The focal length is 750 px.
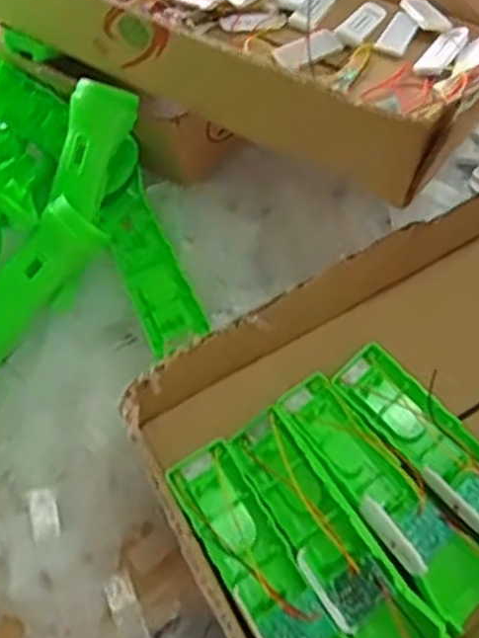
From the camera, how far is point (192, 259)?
53.3 centimetres

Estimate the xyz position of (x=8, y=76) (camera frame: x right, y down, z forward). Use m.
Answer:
(-0.187, -0.196, 0.583)

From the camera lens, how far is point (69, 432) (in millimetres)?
505

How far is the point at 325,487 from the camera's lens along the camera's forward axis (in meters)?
0.456

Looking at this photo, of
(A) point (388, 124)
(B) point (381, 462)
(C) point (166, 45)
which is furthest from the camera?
(B) point (381, 462)

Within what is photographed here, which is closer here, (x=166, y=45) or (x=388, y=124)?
(x=388, y=124)

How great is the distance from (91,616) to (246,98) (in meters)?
0.316

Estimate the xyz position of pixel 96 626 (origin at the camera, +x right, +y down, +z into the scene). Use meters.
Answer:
(-0.083, 0.176, 0.460)

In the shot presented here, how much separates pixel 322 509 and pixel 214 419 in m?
0.105

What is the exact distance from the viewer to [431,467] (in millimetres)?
482

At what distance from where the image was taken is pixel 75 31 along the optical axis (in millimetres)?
489

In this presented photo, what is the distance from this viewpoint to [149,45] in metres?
0.447

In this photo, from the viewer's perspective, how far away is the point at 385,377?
505 millimetres

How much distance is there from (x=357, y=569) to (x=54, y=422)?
8.37 inches

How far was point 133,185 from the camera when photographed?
21.57 inches

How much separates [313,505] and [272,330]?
0.105 meters

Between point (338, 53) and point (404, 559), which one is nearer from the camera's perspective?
point (404, 559)

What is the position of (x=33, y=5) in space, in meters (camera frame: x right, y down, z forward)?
(-0.145, -0.220, 0.499)

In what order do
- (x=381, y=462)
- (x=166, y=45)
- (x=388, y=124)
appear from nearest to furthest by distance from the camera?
(x=388, y=124) < (x=166, y=45) < (x=381, y=462)

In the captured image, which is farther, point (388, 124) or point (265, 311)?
point (265, 311)

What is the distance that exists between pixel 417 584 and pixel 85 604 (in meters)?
0.193

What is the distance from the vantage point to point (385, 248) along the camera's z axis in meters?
0.489

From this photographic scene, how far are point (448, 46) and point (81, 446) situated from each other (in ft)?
1.183
